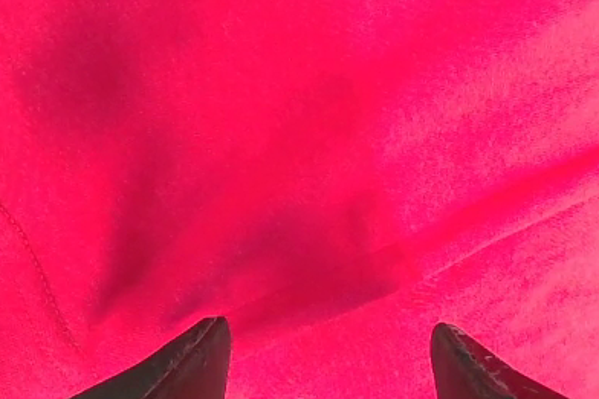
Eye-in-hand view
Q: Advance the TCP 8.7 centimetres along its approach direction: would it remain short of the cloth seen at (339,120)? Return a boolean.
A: False
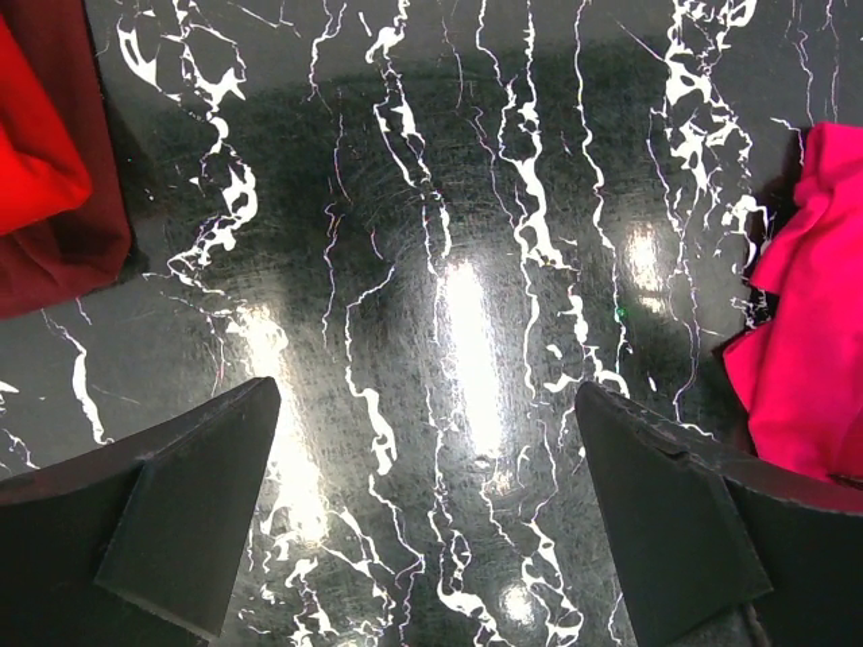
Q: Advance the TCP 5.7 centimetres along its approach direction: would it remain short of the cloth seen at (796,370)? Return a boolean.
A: True
